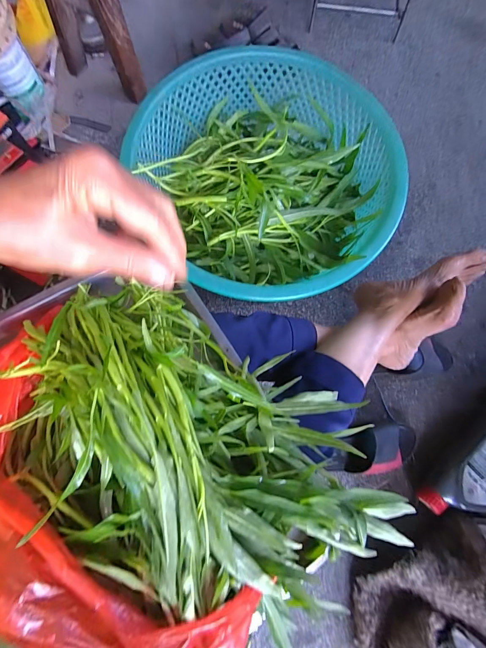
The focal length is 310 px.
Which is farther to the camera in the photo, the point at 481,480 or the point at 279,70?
the point at 481,480

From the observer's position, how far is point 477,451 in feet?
1.732

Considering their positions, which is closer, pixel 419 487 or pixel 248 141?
pixel 248 141

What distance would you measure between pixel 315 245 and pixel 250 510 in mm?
316

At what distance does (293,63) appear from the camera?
0.418 m

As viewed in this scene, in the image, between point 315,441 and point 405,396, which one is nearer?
point 315,441

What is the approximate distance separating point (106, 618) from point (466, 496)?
22.28 inches

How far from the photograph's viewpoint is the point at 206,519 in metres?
0.228

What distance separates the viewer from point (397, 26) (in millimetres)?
821

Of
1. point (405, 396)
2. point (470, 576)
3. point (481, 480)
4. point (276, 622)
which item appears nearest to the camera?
point (276, 622)

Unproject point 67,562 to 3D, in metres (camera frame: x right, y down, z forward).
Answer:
(-0.127, 0.174, 0.223)

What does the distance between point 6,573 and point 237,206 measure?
40.6cm

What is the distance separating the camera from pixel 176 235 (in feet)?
0.680

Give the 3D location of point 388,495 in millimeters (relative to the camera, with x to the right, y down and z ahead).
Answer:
(143, 168, 299)

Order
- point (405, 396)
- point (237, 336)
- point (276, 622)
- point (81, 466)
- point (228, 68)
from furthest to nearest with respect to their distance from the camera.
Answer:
point (405, 396) > point (228, 68) > point (237, 336) > point (276, 622) > point (81, 466)

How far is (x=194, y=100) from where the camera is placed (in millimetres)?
438

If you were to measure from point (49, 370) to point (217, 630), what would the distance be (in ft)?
0.757

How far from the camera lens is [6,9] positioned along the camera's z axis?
574 mm

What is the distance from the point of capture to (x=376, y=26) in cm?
82.7

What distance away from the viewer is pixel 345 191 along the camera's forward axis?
44.2 centimetres

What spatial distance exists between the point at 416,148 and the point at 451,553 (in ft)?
2.822

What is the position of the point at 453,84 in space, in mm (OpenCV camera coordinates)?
(564, -643, 821)

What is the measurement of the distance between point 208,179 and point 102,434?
336mm
